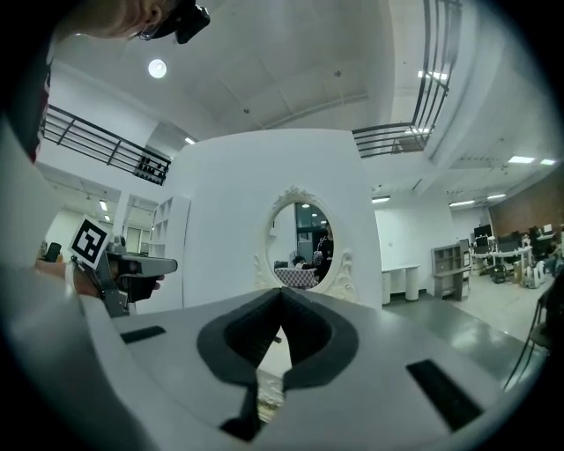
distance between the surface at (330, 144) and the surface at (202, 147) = 2149 mm.
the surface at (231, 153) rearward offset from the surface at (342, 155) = 592 mm.
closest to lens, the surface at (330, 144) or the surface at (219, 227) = The surface at (330, 144).
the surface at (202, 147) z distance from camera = 1898 mm.
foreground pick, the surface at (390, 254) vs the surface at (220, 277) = The surface at (220, 277).
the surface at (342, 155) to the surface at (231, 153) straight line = 1222 mm.
